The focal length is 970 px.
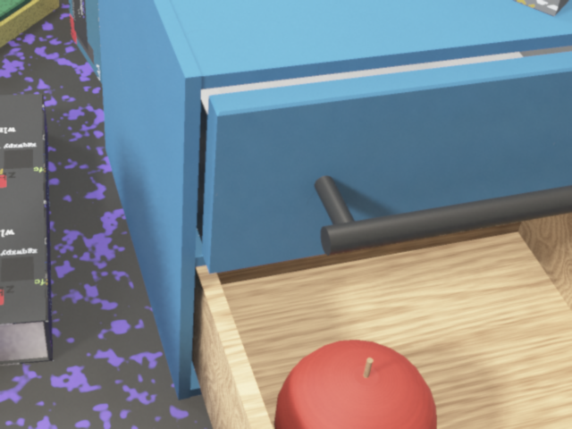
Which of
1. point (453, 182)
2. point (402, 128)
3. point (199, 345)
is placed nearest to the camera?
point (402, 128)

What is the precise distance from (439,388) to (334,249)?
0.508 ft

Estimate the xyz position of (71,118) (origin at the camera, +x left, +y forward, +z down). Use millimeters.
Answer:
(136, 613, -61)

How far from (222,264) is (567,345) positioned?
0.211 meters

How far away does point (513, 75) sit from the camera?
37.0 cm

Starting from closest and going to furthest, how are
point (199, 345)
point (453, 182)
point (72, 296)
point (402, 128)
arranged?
point (402, 128), point (453, 182), point (199, 345), point (72, 296)

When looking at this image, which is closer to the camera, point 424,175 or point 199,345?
point 424,175

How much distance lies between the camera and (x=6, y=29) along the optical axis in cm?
65.7

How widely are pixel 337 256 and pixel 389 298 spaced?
36 mm

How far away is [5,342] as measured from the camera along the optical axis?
18.26 inches

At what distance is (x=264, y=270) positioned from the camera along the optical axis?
1.685ft

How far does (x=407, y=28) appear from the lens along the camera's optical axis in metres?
0.372

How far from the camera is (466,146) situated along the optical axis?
38.8cm

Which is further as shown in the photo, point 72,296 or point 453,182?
point 72,296

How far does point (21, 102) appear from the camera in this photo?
571 millimetres

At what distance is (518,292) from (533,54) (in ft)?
0.423

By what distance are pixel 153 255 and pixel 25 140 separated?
0.127m

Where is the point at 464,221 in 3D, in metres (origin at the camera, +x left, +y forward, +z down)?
(-0.067, 0.364, 0.003)

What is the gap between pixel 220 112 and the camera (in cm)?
33.7

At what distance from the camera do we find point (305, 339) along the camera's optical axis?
1.606ft

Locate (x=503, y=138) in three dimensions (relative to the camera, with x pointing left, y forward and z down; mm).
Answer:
(-88, 392, -31)

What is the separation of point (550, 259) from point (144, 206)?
224mm

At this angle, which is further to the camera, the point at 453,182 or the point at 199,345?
the point at 199,345
